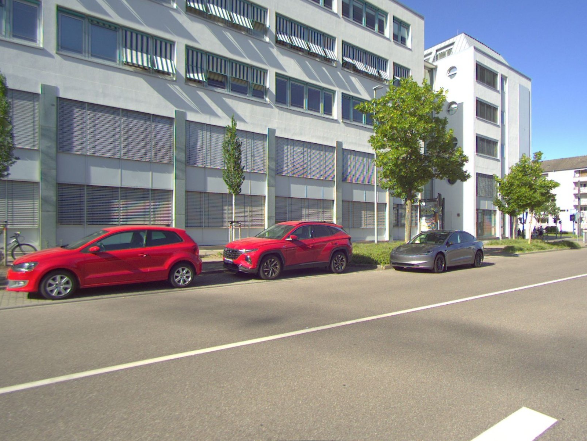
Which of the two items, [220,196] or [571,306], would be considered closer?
[571,306]

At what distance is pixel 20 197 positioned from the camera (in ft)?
50.5

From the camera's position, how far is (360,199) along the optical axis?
86.9ft

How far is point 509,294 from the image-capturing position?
774cm

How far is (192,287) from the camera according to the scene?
9.00 m

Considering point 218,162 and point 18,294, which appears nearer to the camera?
point 18,294

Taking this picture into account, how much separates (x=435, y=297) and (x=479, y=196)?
3303 cm

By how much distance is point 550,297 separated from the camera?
7.42 meters

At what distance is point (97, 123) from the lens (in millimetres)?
16773

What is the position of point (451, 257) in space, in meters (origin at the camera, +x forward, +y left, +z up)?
(12.66, -5.66, -1.28)

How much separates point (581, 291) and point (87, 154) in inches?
728

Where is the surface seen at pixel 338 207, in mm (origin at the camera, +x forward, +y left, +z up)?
(24864, -3151, 885)

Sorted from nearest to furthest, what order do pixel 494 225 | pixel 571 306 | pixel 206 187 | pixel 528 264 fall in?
pixel 571 306 < pixel 528 264 < pixel 206 187 < pixel 494 225

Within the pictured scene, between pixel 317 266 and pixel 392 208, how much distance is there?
17844 millimetres

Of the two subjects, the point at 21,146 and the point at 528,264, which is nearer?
the point at 528,264

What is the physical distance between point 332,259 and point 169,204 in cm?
1047

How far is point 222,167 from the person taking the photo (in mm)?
16568

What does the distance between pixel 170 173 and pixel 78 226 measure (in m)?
4.65

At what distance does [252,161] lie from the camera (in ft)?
69.8

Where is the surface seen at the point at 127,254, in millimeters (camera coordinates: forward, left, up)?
(8249, 3688, -723)

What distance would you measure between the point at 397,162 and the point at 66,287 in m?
14.1

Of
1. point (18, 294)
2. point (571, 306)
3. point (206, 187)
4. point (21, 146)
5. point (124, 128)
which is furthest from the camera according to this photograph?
point (206, 187)

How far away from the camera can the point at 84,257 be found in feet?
25.6
